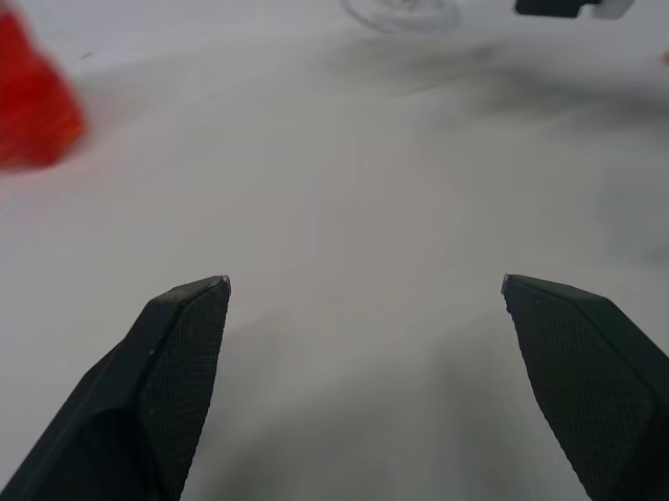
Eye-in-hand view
Q1. The spot at (x=285, y=388) or the spot at (x=630, y=327), farther from camera? Reply in plain English.
A1. It's the spot at (x=285, y=388).

Q2. Find out if the spot at (x=447, y=379) is farther than 5 centimetres from the camera
(Y/N)
A2. Y

Q3. Depth to the spot at (x=469, y=457), please. Reply in plain English.
A3. It's roughly 9.2 centimetres from the lens.

